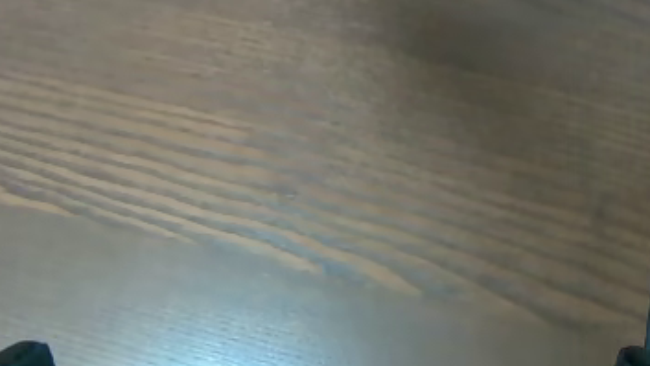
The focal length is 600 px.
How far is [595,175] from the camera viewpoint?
363mm

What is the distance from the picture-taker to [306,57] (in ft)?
1.225

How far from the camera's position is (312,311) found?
356 millimetres

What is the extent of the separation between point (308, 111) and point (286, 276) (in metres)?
0.102

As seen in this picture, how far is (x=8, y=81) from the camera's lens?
1.227 ft

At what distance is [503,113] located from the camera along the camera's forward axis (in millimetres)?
368

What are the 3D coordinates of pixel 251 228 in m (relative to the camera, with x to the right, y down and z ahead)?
(-0.044, 0.027, 0.362)

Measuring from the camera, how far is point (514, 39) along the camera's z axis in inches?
14.69

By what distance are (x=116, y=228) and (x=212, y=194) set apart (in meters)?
0.061

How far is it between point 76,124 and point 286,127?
0.131 metres

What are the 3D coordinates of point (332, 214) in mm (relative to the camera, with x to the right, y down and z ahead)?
(5, 19, 362)

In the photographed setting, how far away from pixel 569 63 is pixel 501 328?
0.554ft

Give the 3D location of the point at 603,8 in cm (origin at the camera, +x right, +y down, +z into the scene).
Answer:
(17.7, -11.1, 37.5)

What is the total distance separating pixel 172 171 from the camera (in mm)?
366

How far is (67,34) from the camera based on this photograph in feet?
1.237

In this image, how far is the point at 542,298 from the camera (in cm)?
35.5

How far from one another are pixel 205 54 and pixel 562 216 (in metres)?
0.241

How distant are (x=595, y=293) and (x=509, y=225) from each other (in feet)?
0.211
